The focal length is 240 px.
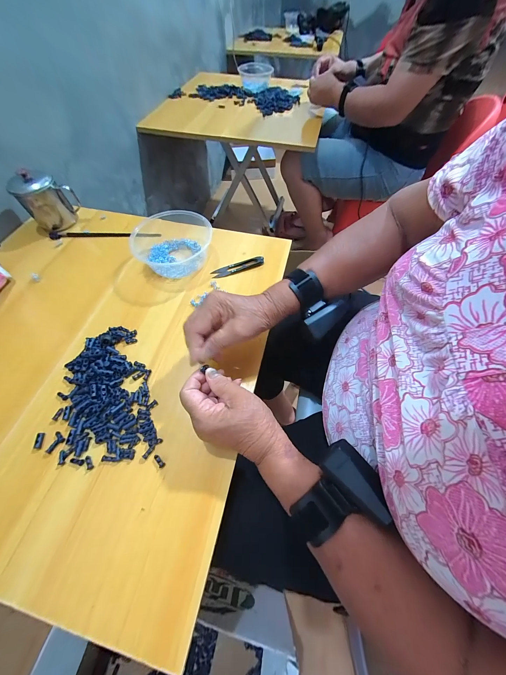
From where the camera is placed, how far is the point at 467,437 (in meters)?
0.144

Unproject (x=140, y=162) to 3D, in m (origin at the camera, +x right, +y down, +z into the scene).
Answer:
(-0.384, -0.594, 0.801)

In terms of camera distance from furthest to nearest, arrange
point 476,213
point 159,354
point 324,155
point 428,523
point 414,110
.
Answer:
point 324,155
point 414,110
point 159,354
point 476,213
point 428,523

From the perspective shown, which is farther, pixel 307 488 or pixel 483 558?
pixel 307 488

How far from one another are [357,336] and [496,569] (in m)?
0.221

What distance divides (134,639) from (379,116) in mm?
1132

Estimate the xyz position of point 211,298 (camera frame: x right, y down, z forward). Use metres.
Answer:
(-0.049, -0.046, 0.276)

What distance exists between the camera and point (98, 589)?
235 mm

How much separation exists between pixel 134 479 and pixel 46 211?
0.529 metres

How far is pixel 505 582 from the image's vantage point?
121 mm

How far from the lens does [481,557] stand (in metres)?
0.127

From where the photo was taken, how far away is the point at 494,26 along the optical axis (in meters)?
0.546

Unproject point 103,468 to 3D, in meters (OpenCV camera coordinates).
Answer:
(-0.185, 0.161, 0.290)

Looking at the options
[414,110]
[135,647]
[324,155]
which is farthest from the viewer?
[324,155]

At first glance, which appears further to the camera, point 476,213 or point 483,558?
point 476,213

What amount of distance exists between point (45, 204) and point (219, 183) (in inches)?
47.86

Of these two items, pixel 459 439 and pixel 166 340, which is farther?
pixel 166 340

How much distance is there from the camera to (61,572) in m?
0.243

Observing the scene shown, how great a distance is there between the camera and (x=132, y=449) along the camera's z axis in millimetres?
298

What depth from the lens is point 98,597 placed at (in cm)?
23.2

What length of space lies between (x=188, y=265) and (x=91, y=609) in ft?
1.506

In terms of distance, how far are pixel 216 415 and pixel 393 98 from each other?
94.5 centimetres

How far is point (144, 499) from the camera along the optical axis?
275mm
